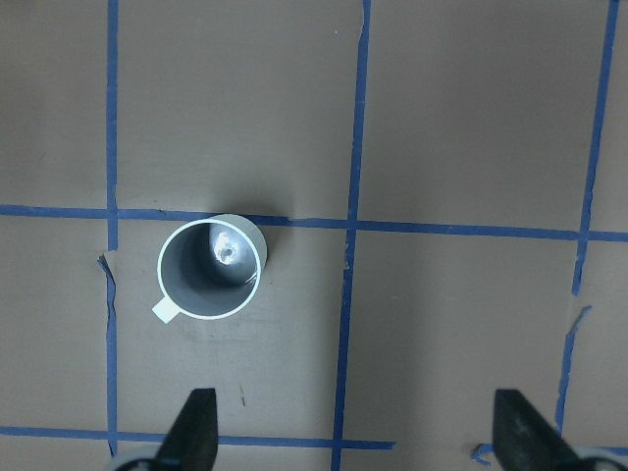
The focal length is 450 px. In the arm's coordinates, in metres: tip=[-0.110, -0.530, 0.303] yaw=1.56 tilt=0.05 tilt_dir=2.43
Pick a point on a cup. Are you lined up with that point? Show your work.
Cup: at (212, 259)
Spot straight below the gripper: (321, 270)
Gap right in the picture ≈ -0.111 m
Gap up in the picture ≈ 0.014 m
Picture right, in the arm's axes = (cos(yaw), sin(yaw)) = (cos(1.56), sin(1.56)) = (0.011, 1.000)
Picture up, in the arm's axes = (-sin(yaw), cos(yaw)) = (-1.000, 0.011)
Move = gap right · picture right + gap up · picture up = -0.111 · (0.011, 1.000) + 0.014 · (-1.000, 0.011) = (-0.015, -0.111) m
New position = tip + move = (-0.110, -0.530) + (-0.015, -0.111) = (-0.125, -0.641) m
Distance to move = √((-0.015)² + (-0.111)²) = 0.112 m
Lined up (within 0.02 m)? 0.112 ≥ 0.02, so no
